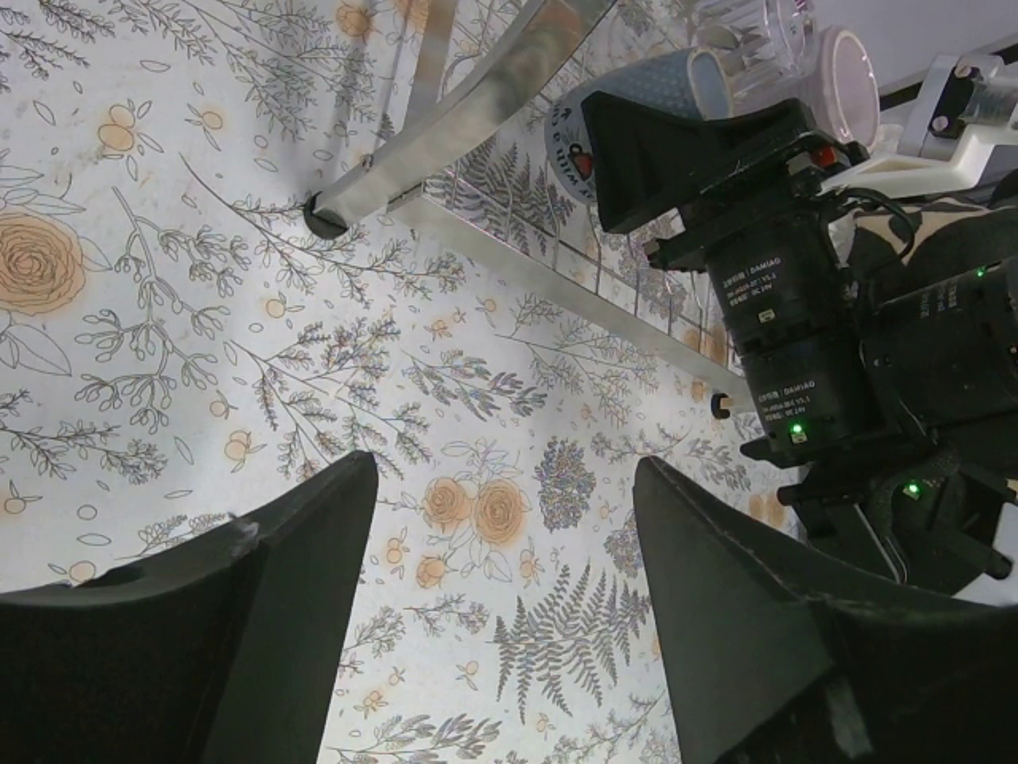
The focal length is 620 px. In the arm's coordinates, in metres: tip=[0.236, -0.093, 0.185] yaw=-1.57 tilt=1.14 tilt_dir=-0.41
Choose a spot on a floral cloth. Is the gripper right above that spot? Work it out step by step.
Floral cloth: at (199, 350)
Spot straight below the gripper: (246, 463)
Gap right in the picture ≈ -0.023 m
Gap up in the picture ≈ 0.049 m
Picture right, in the arm's axes = (cos(yaw), sin(yaw)) = (cos(-1.57), sin(-1.57)) = (0.001, -1.000)
Picture up, in the arm's axes = (-sin(yaw), cos(yaw)) = (1.000, 0.001)
Move = gap right · picture right + gap up · picture up = -0.023 · (0.001, -1.000) + 0.049 · (1.000, 0.001) = (0.049, 0.023) m
New position = tip + move = (0.236, -0.093) + (0.049, 0.023) = (0.285, -0.070) m
Length of the move = √(0.049² + 0.023²) = 0.054 m
Lined up (within 0.02 m)? 0.054 ≥ 0.02, so no
